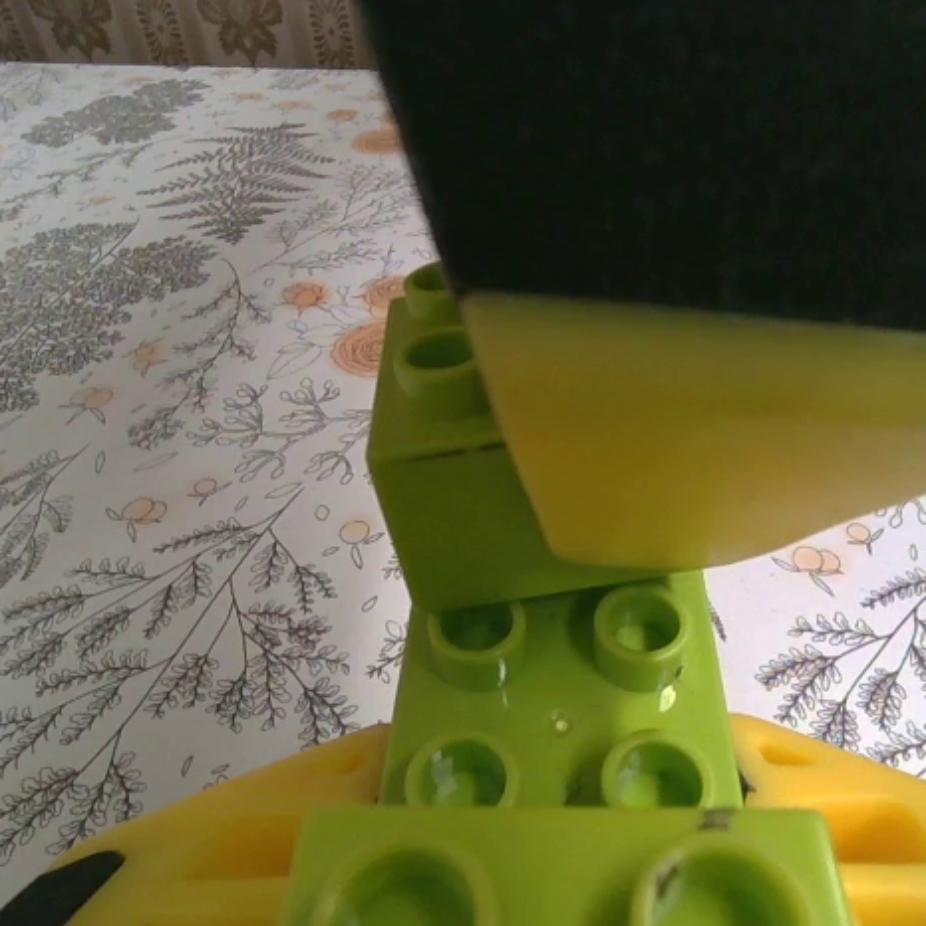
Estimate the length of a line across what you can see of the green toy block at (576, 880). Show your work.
Actual span ≈ 3.6 cm
Edge pixels: (291, 880), (837, 880)
Apparent span = 837 - 291 = 546 px
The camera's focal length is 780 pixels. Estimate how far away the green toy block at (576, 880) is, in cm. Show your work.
Depth = focal length * actual span / apparent span = 780 * 3.6 / 546 = 5.1 cm
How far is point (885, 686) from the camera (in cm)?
19.3
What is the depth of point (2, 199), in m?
0.402
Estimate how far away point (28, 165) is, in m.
0.434
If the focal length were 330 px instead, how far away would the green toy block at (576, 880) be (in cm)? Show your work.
Depth = focal length * actual span / apparent span = 330 * 3.6 / 546 = 2.2 cm
